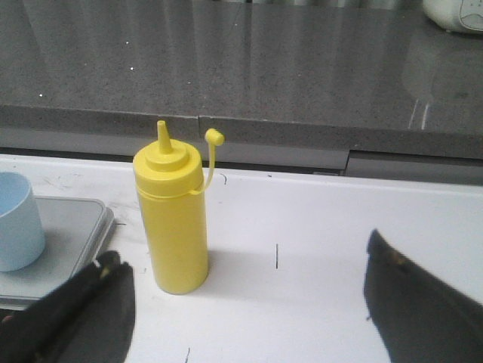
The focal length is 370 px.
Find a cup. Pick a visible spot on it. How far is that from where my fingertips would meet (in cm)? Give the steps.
Where the fingertips would meet: pixel (248, 275), depth ≈ 11.7 cm
Cup: pixel (23, 237), depth ≈ 35.9 cm
Ahead = object depth - fingertip depth = 35.9 - 11.7 = 24.2 cm
Right of the fingertips ≈ -21.0 cm
Down from the fingertips ≈ 3.0 cm
Total distance = √(ahead² + right² + down²) = √(24.2² + (-21.0)² + 3.0²) = 32.2 cm
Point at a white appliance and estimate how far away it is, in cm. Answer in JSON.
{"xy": [456, 15], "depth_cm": 79.8}
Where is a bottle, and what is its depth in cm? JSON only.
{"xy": [168, 172], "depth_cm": 31.5}
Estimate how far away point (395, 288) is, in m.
0.09
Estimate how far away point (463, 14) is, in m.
0.79
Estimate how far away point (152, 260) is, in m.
0.39
